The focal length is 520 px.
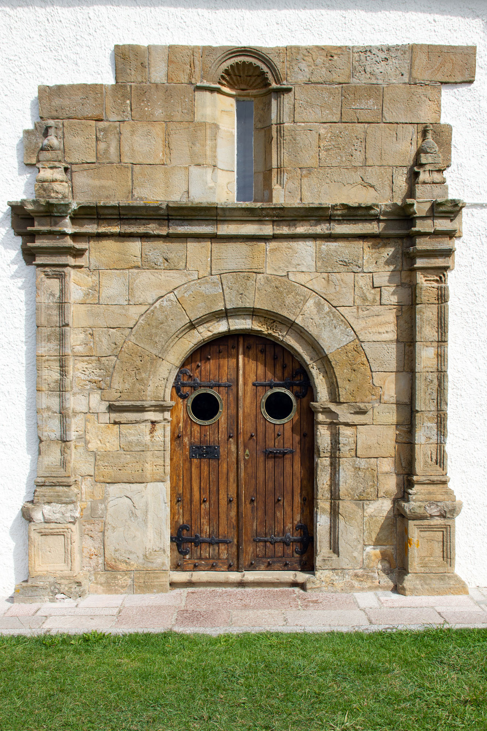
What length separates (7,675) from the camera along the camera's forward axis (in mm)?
3184

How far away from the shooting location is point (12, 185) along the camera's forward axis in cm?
434

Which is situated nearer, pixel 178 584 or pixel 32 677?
pixel 32 677

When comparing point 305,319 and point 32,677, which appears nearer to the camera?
point 32,677

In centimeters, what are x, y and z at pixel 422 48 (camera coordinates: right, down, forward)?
(150, -264, 430)

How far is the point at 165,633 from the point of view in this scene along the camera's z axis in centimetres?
358

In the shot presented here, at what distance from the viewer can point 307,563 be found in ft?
14.9

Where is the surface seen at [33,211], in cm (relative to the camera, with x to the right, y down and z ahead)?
(-168, -123, 415)

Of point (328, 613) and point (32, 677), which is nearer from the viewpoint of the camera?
point (32, 677)

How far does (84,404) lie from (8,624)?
171 cm

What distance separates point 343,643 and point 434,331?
97.8 inches

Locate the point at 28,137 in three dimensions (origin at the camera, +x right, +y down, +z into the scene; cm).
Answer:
(-179, -190, 430)

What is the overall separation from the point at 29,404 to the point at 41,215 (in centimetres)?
155

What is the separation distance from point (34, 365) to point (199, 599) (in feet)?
7.74

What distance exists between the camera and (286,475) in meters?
4.52

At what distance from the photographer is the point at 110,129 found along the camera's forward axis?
431cm

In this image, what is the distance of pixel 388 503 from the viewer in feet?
14.4

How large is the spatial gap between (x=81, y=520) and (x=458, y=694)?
2.98m

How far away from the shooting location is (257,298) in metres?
4.32

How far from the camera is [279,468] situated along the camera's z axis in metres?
4.52

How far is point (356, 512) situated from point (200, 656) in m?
1.71
